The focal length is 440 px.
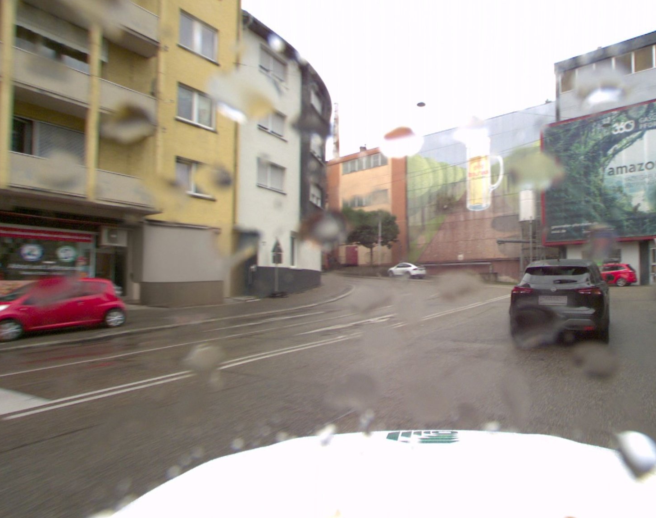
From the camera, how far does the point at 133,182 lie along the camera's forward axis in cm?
1638

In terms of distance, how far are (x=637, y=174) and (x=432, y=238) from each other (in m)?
26.6

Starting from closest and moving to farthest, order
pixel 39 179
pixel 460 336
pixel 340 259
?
pixel 460 336
pixel 39 179
pixel 340 259

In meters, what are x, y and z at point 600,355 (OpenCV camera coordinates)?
(4.39, 1.54, 6.31)

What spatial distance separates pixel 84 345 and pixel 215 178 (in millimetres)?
9385

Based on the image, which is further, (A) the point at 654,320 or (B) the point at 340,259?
(B) the point at 340,259

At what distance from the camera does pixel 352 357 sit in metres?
7.20

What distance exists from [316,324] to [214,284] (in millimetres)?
9129

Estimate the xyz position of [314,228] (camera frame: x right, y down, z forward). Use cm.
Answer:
(-57, -184, 2759)

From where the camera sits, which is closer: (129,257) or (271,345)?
(271,345)

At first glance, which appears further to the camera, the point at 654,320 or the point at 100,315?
the point at 100,315

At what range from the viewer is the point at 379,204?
2333 inches

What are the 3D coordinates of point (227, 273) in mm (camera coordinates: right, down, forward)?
(-4209, 652, 20798)

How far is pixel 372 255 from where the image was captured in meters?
53.5

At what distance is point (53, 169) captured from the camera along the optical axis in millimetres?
14757

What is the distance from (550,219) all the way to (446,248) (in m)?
18.6

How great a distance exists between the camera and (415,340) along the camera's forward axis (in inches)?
341

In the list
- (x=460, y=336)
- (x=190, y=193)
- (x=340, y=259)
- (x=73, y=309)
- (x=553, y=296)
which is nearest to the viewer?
(x=553, y=296)

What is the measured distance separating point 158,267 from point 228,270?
3033 mm

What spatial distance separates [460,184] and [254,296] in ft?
115

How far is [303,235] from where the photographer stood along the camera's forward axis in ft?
84.0

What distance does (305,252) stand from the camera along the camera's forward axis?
84.9 ft

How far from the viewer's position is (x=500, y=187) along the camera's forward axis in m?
45.5
